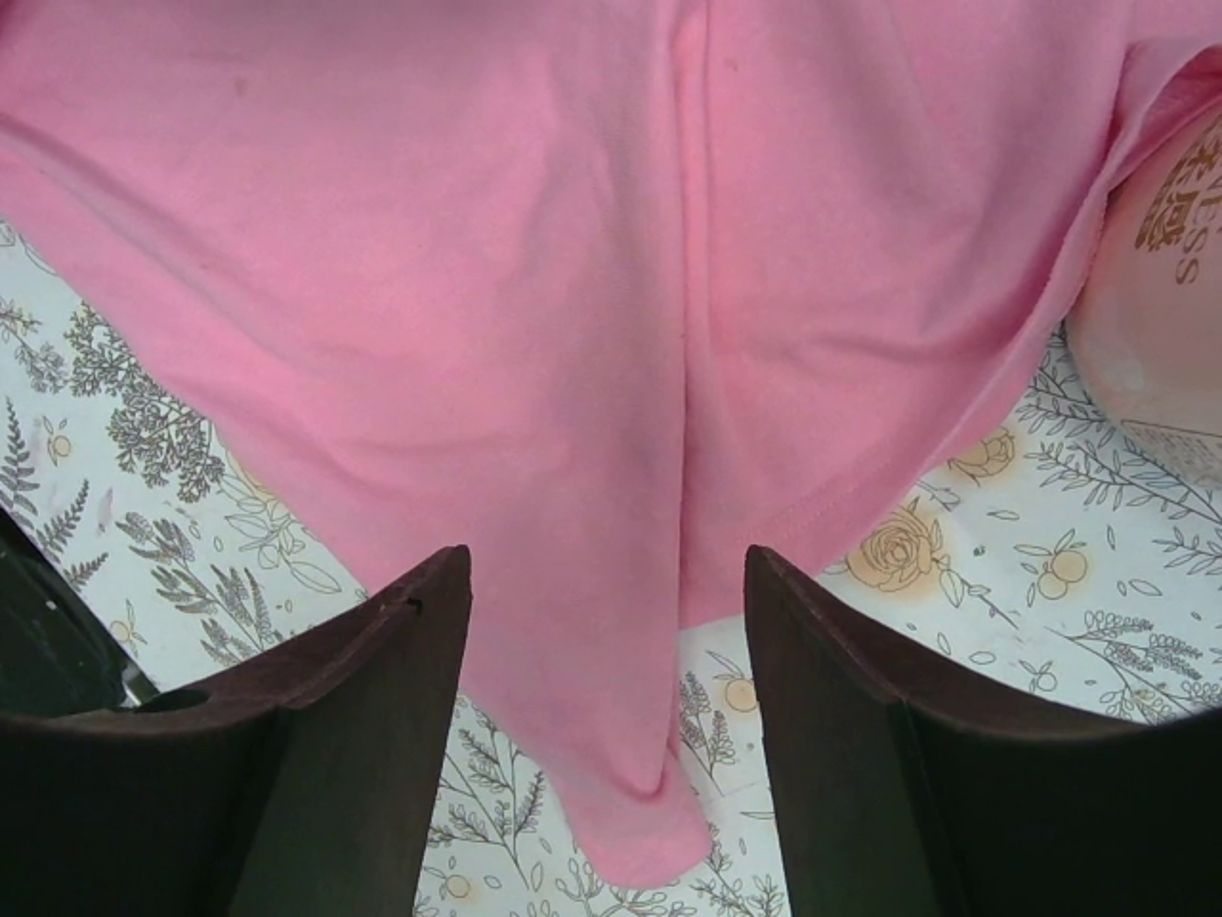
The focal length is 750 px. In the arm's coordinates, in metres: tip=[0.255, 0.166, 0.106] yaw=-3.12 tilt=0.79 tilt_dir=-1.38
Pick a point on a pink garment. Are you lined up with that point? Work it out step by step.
Pink garment: at (608, 295)
Where the gripper would land if lowered straight down: (650, 507)
Gap right in the image ≈ -0.014 m
Gap up in the image ≈ 0.063 m
Image right, in the arm's axes = (cos(yaw), sin(yaw)) = (cos(-3.12), sin(-3.12)) = (-1.000, -0.022)
Image up, in the arm's axes = (-sin(yaw), cos(yaw)) = (0.022, -1.000)
Move = gap right × image right + gap up × image up = -0.014 × (-1.000, -0.022) + 0.063 × (0.022, -1.000) = (0.015, -0.063) m
Target = tip + move = (0.255, 0.166) + (0.015, -0.063) = (0.270, 0.103) m
Distance to move = √(0.015² + (-0.063)²) = 0.065 m
Lined up (within 0.02 m)? 0.065 ≥ 0.02, so no
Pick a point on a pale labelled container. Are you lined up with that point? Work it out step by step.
Pale labelled container: at (1148, 314)
Where the gripper would land if lowered straight down: (650, 507)
Gap right in the image ≈ 0.117 m
Gap up in the image ≈ 0.051 m
Image right, in the arm's axes = (cos(yaw), sin(yaw)) = (cos(-3.12), sin(-3.12)) = (-1.000, -0.022)
Image up, in the arm's axes = (-sin(yaw), cos(yaw)) = (0.022, -1.000)
Move = gap right × image right + gap up × image up = 0.117 × (-1.000, -0.022) + 0.051 × (0.022, -1.000) = (-0.116, -0.054) m
Target = tip + move = (0.255, 0.166) + (-0.116, -0.054) = (0.139, 0.112) m
Distance to move = √((-0.116)² + (-0.054)²) = 0.128 m
Lined up (within 0.02 m)? 0.128 ≥ 0.02, so no
